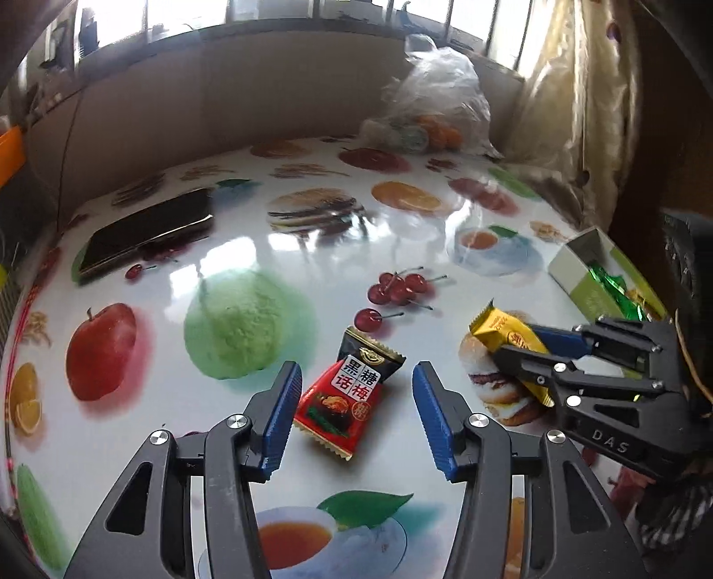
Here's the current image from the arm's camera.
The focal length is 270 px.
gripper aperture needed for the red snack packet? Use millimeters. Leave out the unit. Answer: 32
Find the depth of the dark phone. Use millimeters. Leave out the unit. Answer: 218
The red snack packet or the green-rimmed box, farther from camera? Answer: green-rimmed box
